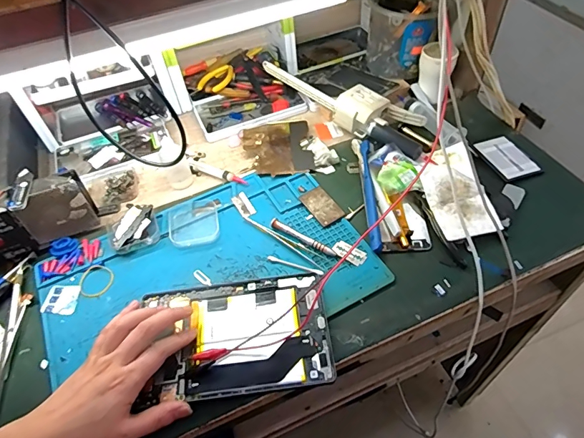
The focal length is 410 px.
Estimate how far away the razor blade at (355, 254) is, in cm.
50.7
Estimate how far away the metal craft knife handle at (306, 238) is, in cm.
51.8
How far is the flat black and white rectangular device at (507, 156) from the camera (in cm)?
58.5
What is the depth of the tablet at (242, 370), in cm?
44.0
